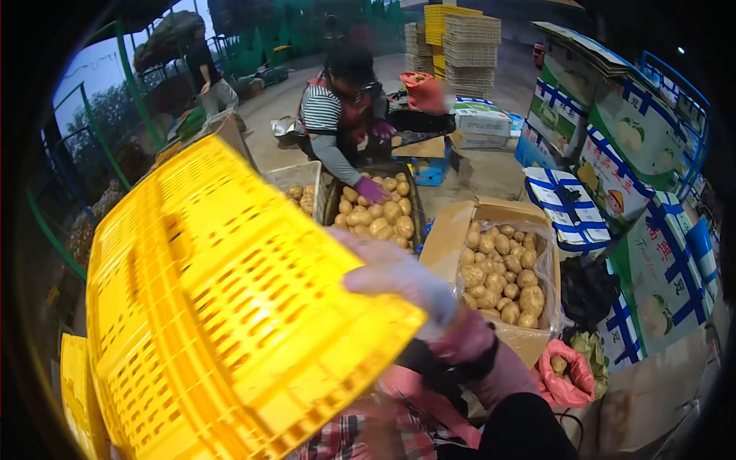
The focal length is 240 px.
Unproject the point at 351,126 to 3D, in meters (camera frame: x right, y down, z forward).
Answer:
(-0.138, -0.622, 1.089)

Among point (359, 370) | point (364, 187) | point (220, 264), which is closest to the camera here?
point (359, 370)

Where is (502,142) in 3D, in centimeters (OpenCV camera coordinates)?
(97.0, -82.4, 153.0)

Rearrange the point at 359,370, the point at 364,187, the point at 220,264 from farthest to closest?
the point at 364,187
the point at 220,264
the point at 359,370

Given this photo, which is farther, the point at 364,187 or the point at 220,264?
the point at 364,187

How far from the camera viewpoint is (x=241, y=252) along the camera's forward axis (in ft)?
0.767

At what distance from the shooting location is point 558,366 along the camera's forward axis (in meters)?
0.604

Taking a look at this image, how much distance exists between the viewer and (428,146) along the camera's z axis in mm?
1134

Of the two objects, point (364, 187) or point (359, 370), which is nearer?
point (359, 370)

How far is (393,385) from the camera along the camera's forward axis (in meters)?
0.439

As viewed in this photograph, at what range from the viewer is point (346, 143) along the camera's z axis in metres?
1.088

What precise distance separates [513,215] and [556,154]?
2.846 feet

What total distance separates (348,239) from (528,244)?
798 mm

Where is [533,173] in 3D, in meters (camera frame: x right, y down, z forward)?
(0.710, -0.342, 0.869)

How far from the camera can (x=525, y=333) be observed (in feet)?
1.594

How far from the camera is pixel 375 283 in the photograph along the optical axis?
0.194 m

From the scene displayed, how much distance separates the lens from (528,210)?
73.7cm

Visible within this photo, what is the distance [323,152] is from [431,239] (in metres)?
0.625

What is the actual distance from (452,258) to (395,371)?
362mm

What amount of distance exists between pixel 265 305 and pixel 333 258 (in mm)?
83

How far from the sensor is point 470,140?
1.517 meters

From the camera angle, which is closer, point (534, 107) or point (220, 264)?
point (220, 264)

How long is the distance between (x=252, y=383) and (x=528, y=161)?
187.1 cm
